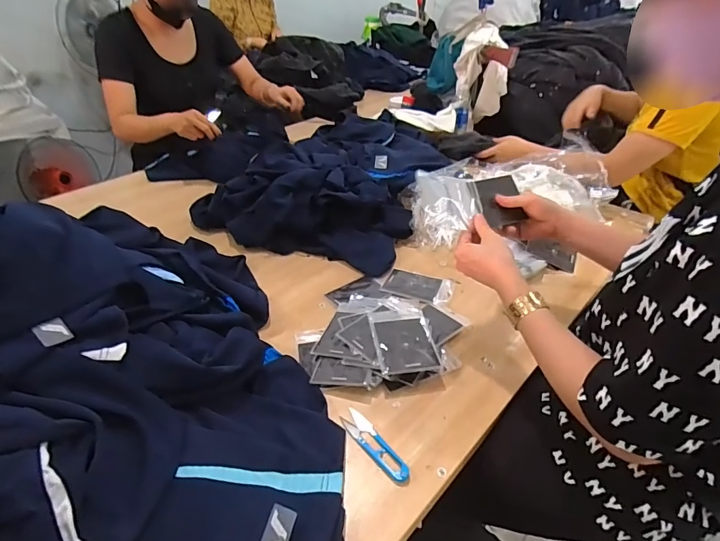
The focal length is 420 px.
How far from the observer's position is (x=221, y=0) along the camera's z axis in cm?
216.9

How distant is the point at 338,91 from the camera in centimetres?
169.0

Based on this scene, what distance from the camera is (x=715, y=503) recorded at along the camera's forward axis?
44.3 centimetres

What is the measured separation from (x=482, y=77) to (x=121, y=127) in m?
1.14

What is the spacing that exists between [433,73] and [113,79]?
1.00 metres

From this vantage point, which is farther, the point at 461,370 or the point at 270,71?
the point at 270,71

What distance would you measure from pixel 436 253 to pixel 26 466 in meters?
0.72

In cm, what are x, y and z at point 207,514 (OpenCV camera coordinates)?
(-14.7, 23.4, 40.8)

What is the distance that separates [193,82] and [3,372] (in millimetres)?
1180

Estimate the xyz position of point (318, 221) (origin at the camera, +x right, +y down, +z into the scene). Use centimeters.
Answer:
(-8.9, -10.6, 91.3)

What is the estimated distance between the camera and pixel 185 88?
1.34 metres

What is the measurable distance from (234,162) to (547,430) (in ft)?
3.51

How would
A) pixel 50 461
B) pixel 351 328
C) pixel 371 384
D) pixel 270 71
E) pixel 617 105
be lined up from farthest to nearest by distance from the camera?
pixel 270 71, pixel 617 105, pixel 351 328, pixel 371 384, pixel 50 461

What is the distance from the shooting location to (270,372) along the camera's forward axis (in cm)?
61.4

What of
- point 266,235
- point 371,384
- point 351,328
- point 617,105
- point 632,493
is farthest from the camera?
point 617,105

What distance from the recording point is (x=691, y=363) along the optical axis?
1.068 ft

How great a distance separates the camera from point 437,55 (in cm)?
145.0

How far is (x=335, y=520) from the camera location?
1.485 ft

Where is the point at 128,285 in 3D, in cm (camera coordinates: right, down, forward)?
(-31.4, 2.0, 57.6)

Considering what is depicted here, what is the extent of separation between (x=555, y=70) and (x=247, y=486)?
1556 millimetres

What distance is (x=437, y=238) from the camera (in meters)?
0.90

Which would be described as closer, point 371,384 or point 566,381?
point 566,381

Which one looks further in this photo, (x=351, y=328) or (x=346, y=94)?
(x=346, y=94)
